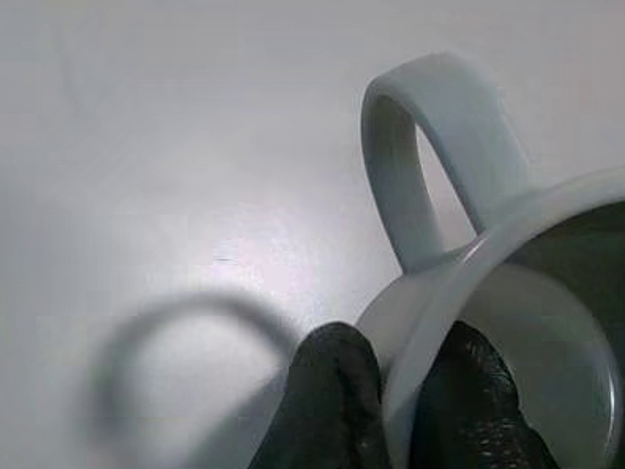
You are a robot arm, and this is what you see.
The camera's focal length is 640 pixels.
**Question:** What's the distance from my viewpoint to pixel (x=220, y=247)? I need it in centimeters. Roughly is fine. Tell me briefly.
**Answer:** The camera is separated from pixel (x=220, y=247) by 17 centimeters.

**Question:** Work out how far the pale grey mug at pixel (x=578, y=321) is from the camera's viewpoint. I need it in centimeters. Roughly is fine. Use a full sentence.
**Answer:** Seen from the camera, the pale grey mug at pixel (x=578, y=321) lies at a depth of 13 centimeters.

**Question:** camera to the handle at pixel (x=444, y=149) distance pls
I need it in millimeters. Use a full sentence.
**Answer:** The handle at pixel (x=444, y=149) is at a depth of 81 millimeters.

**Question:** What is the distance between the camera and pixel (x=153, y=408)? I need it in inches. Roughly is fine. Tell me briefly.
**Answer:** Pixel (x=153, y=408) has a depth from the camera of 6 inches.

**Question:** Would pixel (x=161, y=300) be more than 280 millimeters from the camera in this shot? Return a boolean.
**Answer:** false

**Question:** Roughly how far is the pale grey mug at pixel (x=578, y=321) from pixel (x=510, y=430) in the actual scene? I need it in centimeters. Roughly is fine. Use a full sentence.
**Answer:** Going straight from the pale grey mug at pixel (x=578, y=321) to pixel (x=510, y=430) covers 7 centimeters.

